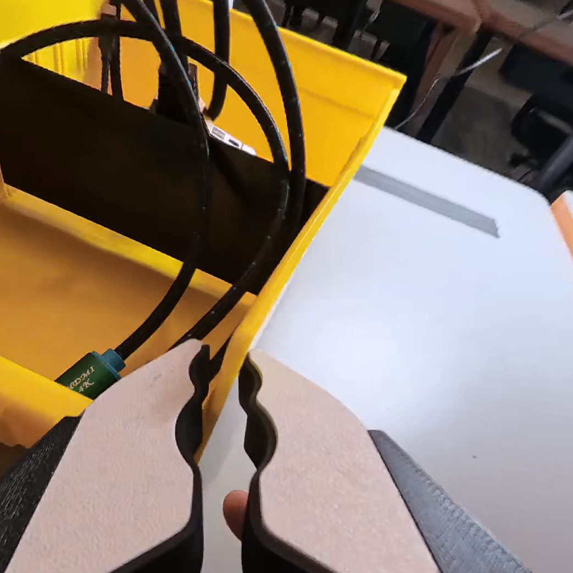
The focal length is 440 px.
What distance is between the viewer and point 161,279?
0.870ft

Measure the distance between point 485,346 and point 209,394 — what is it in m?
0.306

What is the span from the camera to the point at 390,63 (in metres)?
1.987

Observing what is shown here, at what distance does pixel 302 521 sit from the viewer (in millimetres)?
68

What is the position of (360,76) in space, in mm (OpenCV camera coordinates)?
(43, -128, 327)

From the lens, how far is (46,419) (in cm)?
11.8

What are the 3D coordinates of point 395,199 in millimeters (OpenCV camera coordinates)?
(109, -82, 516)

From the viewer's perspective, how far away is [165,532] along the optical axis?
0.062m

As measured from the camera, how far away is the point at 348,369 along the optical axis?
296 mm

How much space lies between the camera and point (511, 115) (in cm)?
417.9

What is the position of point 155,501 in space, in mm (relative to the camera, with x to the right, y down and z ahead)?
(-22, 37, 68)

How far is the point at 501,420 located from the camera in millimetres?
312

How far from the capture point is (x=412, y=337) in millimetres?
347
